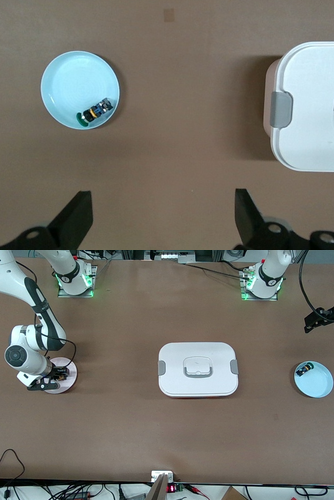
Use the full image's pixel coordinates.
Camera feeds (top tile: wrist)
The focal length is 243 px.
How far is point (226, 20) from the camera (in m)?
0.556
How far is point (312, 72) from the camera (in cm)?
42.3
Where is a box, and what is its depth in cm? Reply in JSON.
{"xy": [328, 94], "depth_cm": 43.0}
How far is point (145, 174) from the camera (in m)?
0.614
